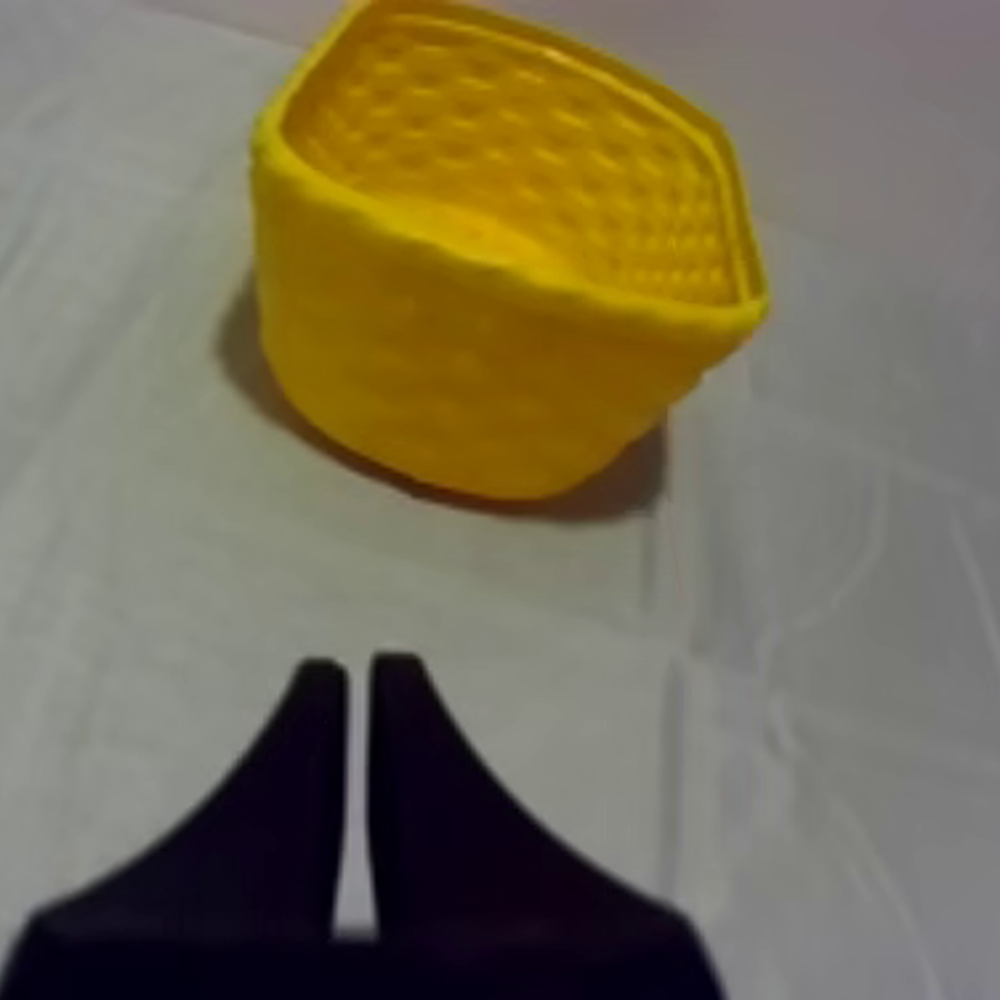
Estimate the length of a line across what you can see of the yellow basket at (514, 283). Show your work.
Physical size ≈ 16.0 cm
Edges: (254, 164), (726, 353)
Size in pixels = √((726 − 254)² + (353 − 164)²) = 508 px
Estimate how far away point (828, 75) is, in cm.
57.0
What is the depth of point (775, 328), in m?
0.533
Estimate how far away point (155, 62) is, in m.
0.542
